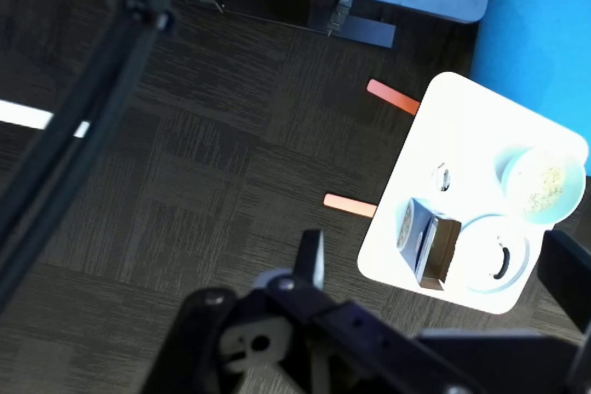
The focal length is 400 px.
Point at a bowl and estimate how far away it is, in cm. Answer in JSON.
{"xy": [573, 191], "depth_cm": 73.5}
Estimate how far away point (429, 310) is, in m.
1.518
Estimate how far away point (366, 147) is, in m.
1.346
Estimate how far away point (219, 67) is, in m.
1.233
